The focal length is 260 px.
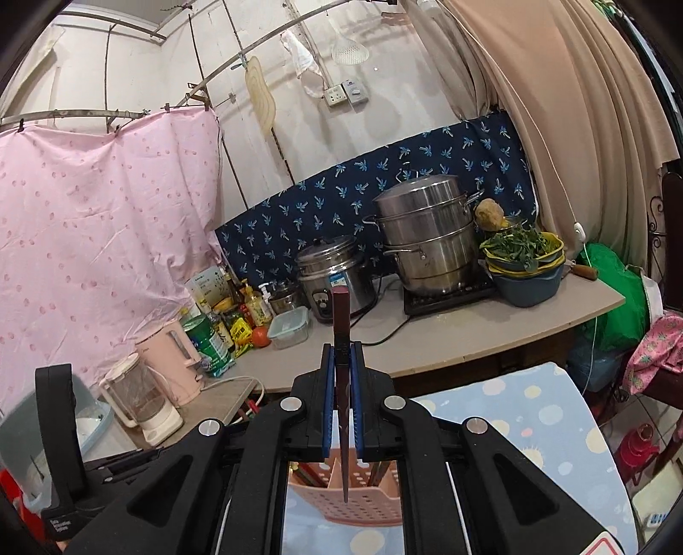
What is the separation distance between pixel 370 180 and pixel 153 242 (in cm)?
91.8

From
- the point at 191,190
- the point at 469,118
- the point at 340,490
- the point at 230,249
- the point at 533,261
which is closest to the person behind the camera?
the point at 340,490

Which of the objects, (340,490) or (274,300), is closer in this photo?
(340,490)

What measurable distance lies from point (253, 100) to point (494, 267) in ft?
3.57

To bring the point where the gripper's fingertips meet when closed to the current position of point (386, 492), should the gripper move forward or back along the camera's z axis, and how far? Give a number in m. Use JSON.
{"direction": "forward", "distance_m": 0.109}

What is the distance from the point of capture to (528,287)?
20.77 inches

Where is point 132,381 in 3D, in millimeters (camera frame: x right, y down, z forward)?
(-684, 306, 612)

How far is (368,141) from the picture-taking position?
101.9cm

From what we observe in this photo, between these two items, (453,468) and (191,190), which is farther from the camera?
(191,190)

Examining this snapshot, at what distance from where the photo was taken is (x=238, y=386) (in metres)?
0.68

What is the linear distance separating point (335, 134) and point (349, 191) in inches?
11.98

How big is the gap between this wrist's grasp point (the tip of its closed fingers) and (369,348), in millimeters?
586

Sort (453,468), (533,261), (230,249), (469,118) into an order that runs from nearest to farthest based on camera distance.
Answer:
(453,468) → (533,261) → (469,118) → (230,249)

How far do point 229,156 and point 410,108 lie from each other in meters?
0.90

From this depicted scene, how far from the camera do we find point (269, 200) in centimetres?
108.7

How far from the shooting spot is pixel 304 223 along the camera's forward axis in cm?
110.0

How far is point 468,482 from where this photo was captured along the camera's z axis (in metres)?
0.05

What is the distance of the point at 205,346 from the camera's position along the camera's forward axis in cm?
79.7

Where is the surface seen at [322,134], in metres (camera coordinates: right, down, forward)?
(-0.095, -0.679, 1.041)

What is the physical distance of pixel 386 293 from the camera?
999 mm

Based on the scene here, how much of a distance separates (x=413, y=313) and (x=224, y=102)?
53.52 inches

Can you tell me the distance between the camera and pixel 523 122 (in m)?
0.64

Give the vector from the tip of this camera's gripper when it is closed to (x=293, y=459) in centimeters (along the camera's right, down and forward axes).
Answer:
(-1.6, 1.4, -6.5)

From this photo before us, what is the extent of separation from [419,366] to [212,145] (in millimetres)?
1323

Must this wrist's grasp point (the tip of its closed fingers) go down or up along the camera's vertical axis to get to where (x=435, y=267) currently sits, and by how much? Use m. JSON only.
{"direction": "up", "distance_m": 0.089}

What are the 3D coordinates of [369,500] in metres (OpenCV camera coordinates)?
(0.030, 0.249, 0.233)
